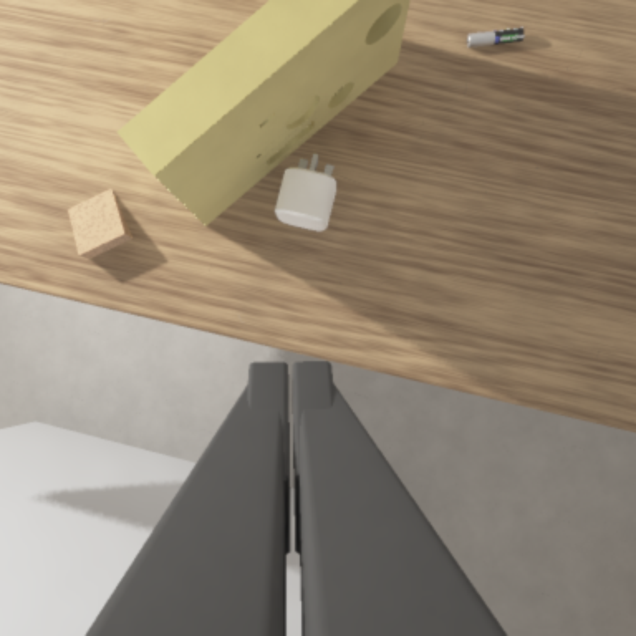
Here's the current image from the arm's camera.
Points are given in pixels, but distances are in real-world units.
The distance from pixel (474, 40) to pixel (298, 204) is 20 cm.
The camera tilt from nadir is 4°.
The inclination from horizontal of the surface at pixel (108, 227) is 21°.
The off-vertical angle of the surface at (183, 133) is 90°.
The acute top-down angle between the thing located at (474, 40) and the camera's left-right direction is 4°.
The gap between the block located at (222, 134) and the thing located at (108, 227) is 5 cm.
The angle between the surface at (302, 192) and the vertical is 90°.
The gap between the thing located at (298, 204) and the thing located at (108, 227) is 13 cm.
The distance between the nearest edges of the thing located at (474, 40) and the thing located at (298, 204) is 15 cm.
